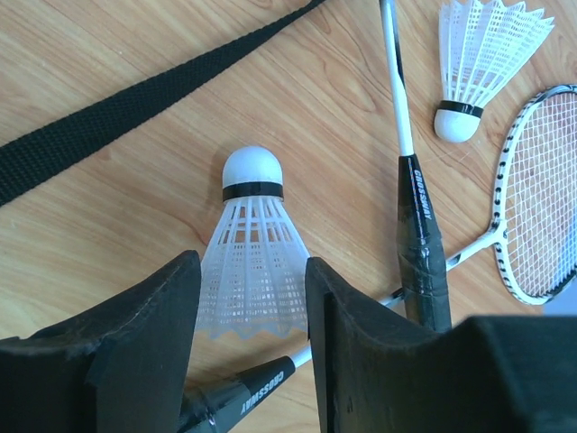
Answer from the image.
> Width across the white shuttlecock, please.
approximately 1.5 in
> what is distance between the white shuttlecock at pixel (253, 262) and the bag strap at pixel (68, 144)
approximately 3.2 in
> how long is the white shuttlecock actually, not in the image
approximately 3.0 in
> How far away does the bag strap sit from the point where this was shot?
approximately 5.5 in
